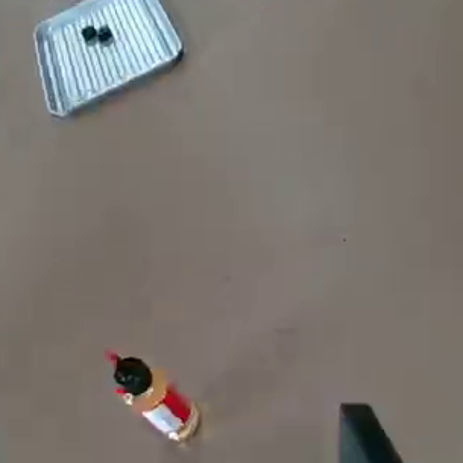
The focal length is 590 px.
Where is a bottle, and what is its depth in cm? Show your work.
Location: (146, 389)
Opposite edges: (135, 411), (166, 377)
Size in the image = √((166 − 135)² + (411 − 377)²) = 46 px
Real size ≈ 3.2 cm
Distance = focal length × real size / size in the image = 590 × 3.2 / 46 = 41.0 cm
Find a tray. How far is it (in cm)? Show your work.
Location: (82, 69)
Opposite edges: (41, 73), (166, 14)
Size in the image = √((166 − 41)² + (73 − 14)²) = 138 px
Real size ≈ 20.0 cm
Distance = focal length × real size / size in the image = 590 × 20.0 / 138 = 85.5 cm
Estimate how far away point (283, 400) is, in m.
0.455
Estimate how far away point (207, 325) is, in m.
0.518
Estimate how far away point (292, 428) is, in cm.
43.8
